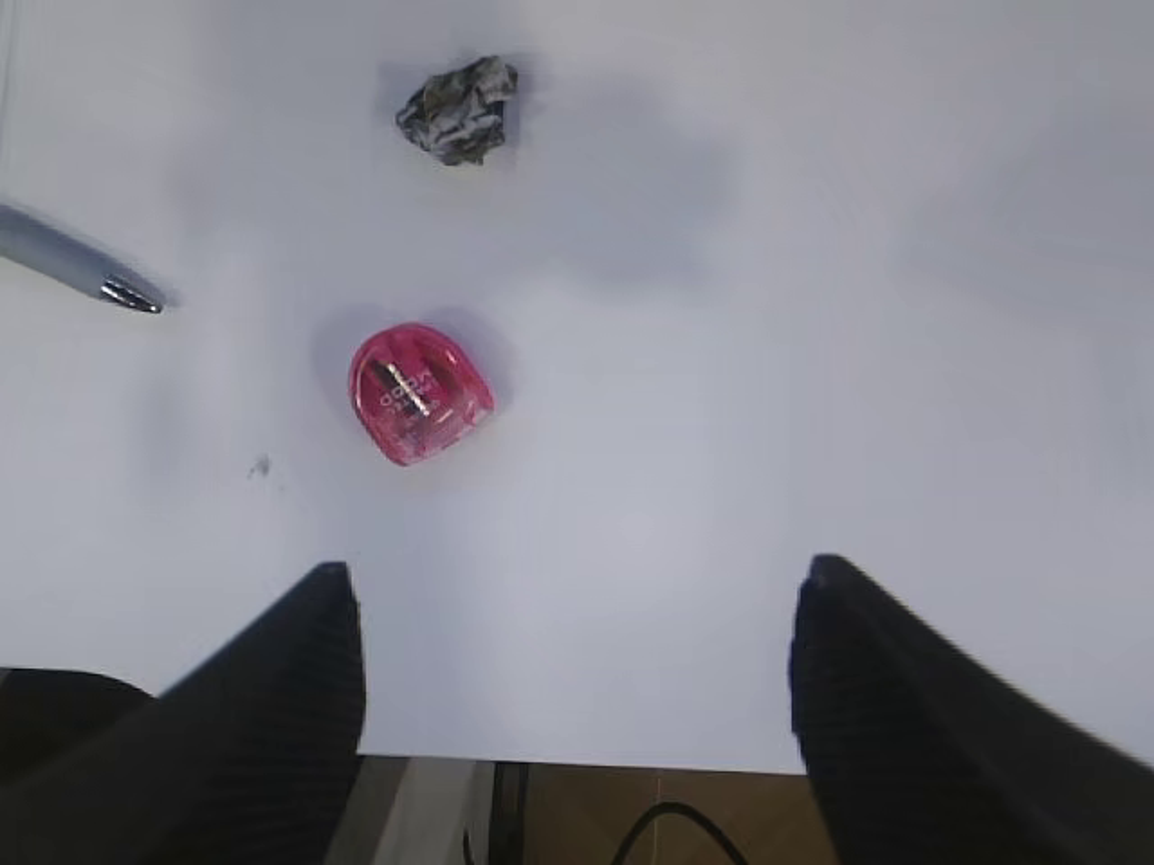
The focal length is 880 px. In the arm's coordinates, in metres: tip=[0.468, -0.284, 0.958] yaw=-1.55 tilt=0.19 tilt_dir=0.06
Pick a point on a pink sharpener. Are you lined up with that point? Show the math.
Pink sharpener: pixel (419, 395)
Spot straight below the gripper: (565, 357)
Offset right in the picture ≈ -0.044 m
Offset up in the picture ≈ -0.008 m
Picture right, in the arm's axes = (cos(yaw), sin(yaw)) = (cos(-1.55), sin(-1.55)) = (0.021, -1.000)
Picture up, in the arm's axes = (-sin(yaw), cos(yaw)) = (1.000, 0.021)
Move = offset right * picture right + offset up * picture up = -0.044 * (0.021, -1.000) + (-0.008) * (1.000, 0.021) = (-0.009, 0.044) m
Goal = tip + move = (0.468, -0.284) + (-0.009, 0.044) = (0.459, -0.240) m
Distance to move = sqrt((-0.009)^2 + 0.044^2) = 0.045 m
Lined up (within 0.02 m)? 0.045 >= 0.02, so no
